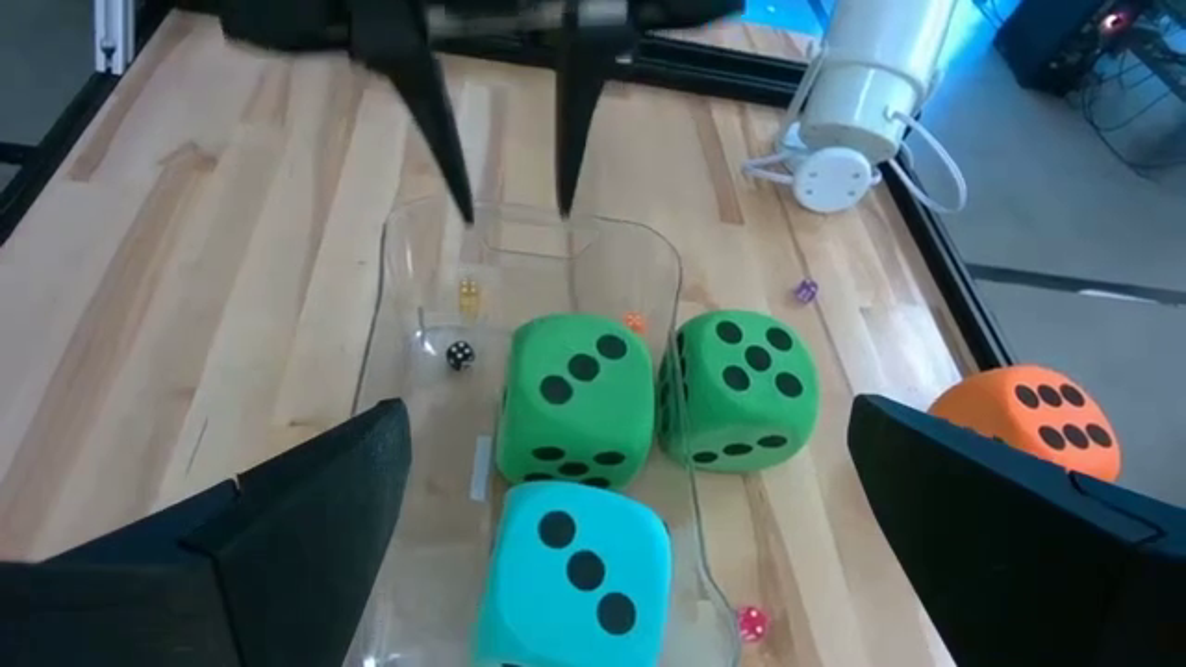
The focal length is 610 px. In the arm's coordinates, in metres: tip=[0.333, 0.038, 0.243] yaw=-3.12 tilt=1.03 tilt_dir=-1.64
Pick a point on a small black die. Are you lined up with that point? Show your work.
Small black die: pixel (458, 354)
Going straight down, the gripper lands at: (549, 638)
Gap right in the picture ~ -0.060 m
Gap up in the picture ~ 0.177 m
Picture right, in the arm's axes = (cos(yaw), sin(yaw)) = (cos(-3.12), sin(-3.12)) = (-1.000, -0.022)
Picture up, in the arm's axes = (-sin(yaw), cos(yaw)) = (0.022, -1.000)
Move = gap right * picture right + gap up * picture up = -0.060 * (-1.000, -0.022) + 0.177 * (0.022, -1.000) = (0.064, -0.176) m
Goal = tip + move = (0.333, 0.038) + (0.064, -0.176) = (0.397, -0.138) m
Distance to move = sqrt(0.064**2 + (-0.176)**2) = 0.187 m
Lined up (within 0.02 m)? 0.187 >= 0.02, so no
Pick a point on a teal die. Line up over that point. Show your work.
Teal die: pixel (579, 582)
Going straight down, the gripper lands at: (549, 638)
Gap right in the picture ~ 0.011 m
Gap up in the picture ~ 0.023 m
Picture right, in the arm's axes = (cos(yaw), sin(yaw)) = (cos(-3.12), sin(-3.12)) = (-1.000, -0.022)
Picture up, in the arm's axes = (-sin(yaw), cos(yaw)) = (0.022, -1.000)
Move = gap right * picture right + gap up * picture up = 0.011 * (-1.000, -0.022) + 0.023 * (0.022, -1.000) = (-0.010, -0.023) m
Goal = tip + move = (0.333, 0.038) + (-0.010, -0.023) = (0.323, 0.015) m
Distance to move = sqrt((-0.010)**2 + (-0.023)**2) = 0.025 m
Lined up before the move (within 0.02 m)? 0.025 >= 0.02, so no
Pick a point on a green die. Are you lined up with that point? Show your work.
Green die: pixel (579, 399)
Going straight down, the gripper lands at: (549, 638)
Gap right in the picture ~ 0.009 m
Gap up in the picture ~ 0.113 m
Picture right, in the arm's axes = (cos(yaw), sin(yaw)) = (cos(-3.12), sin(-3.12)) = (-1.000, -0.022)
Picture up, in the arm's axes = (-sin(yaw), cos(yaw)) = (0.022, -1.000)
Move = gap right * picture right + gap up * picture up = 0.009 * (-1.000, -0.022) + 0.113 * (0.022, -1.000) = (-0.007, -0.113) m
Goal = tip + move = (0.333, 0.038) + (-0.007, -0.113) = (0.326, -0.075) m
Distance to move = sqrt((-0.007)**2 + (-0.113)**2) = 0.113 m
Lined up (within 0.02 m)? 0.113 >= 0.02, so no
